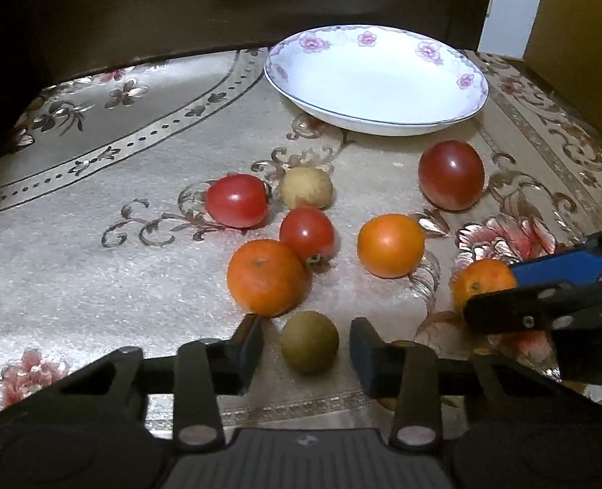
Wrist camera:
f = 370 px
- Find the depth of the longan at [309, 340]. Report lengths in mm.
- About 142 mm.
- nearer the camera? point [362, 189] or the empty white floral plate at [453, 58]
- Point [362, 189].
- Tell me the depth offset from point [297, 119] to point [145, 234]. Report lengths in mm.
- About -70 mm.
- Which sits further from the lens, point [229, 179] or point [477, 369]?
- Point [229, 179].
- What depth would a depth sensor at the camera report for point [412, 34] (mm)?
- About 306 mm.
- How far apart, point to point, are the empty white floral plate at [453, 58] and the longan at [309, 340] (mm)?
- About 282 mm.
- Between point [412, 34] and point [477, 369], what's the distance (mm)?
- About 329 mm.
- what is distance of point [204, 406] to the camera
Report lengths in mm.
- About 71 mm.
